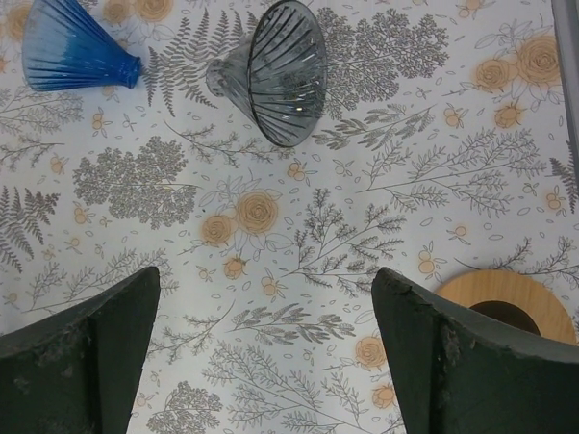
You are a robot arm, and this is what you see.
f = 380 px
the blue cone at (69, 53) along-axis offset from the jaw tips = 25.2 cm.
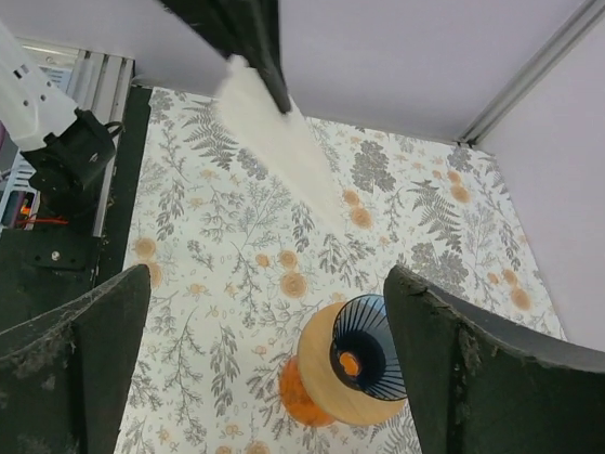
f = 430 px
the blue ribbed cone-shaped dripper along-axis offset from the jaw tips = 10.5 cm.
